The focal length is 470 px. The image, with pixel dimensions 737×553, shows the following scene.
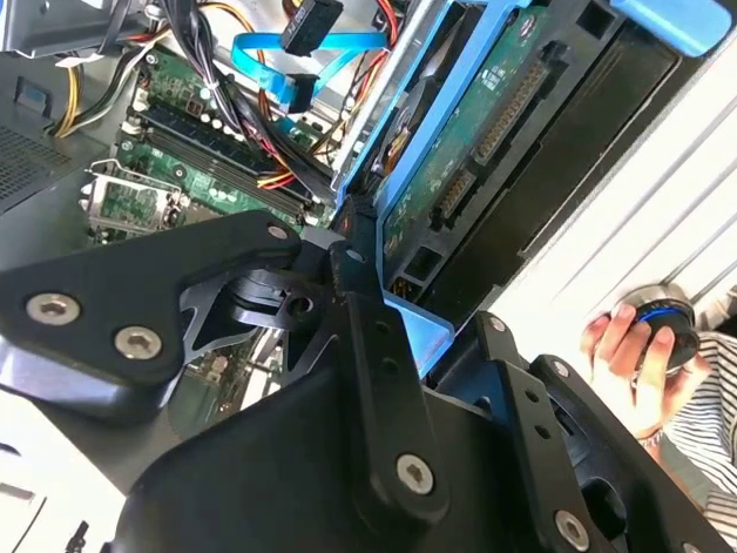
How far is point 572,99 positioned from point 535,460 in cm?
7.6

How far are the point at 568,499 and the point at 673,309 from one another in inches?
16.89

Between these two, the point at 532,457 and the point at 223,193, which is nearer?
the point at 532,457

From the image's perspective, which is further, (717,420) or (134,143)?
(717,420)

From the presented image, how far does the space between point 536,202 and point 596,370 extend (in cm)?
39.3

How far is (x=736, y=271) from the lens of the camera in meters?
0.428

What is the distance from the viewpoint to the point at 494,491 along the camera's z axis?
7.5cm

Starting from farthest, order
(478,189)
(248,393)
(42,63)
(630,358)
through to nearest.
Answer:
1. (248,393)
2. (630,358)
3. (42,63)
4. (478,189)

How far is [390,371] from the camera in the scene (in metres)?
0.079

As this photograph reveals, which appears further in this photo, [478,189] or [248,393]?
[248,393]

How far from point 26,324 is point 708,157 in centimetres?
45.9

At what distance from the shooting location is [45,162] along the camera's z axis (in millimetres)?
321

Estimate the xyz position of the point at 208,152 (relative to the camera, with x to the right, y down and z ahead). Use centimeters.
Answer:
(-12.0, -9.4, 34.8)

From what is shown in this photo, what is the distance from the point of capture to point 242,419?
67 mm

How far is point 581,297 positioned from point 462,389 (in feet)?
1.266

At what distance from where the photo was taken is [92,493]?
60mm

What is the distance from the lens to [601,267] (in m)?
0.430

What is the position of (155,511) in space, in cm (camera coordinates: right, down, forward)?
(-2.3, 2.6, 5.1)

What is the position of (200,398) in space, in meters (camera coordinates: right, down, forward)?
(-0.153, 0.111, 0.424)

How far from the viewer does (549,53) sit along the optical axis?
99mm

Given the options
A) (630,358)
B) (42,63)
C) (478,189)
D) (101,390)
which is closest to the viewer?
(101,390)

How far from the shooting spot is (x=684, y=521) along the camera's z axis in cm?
8.1
